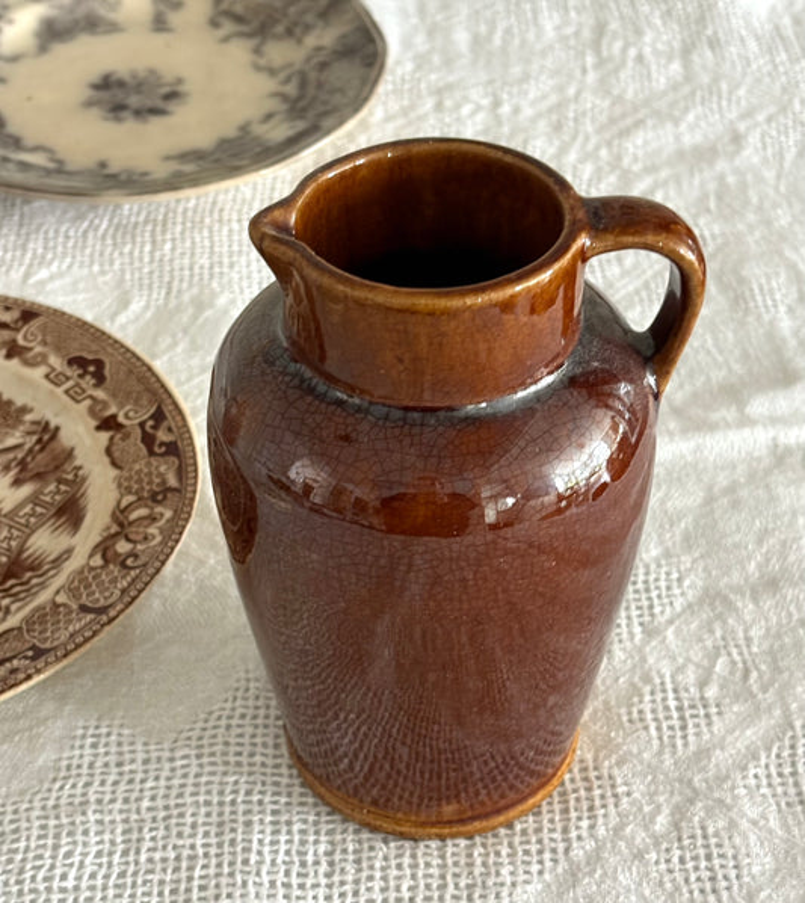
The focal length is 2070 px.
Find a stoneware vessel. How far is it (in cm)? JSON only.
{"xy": [438, 471], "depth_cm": 49.1}
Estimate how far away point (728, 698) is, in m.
0.626
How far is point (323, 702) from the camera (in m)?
0.559
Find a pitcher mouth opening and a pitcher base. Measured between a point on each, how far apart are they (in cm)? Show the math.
Pitcher mouth opening: at (435, 215), depth ≈ 53.4 cm
Pitcher base: at (428, 826), depth ≈ 58.6 cm
Difference in the image plane ≈ 16.7 cm
Depth difference = 58.6 - 53.4 = 5.2 cm
Total distance = √(difference in the image plane² + depth difference²) = √(16.7² + 5.2²) = 17.5 cm
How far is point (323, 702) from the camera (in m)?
0.559
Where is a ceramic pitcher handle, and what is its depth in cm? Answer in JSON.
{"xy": [668, 243], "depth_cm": 50.4}
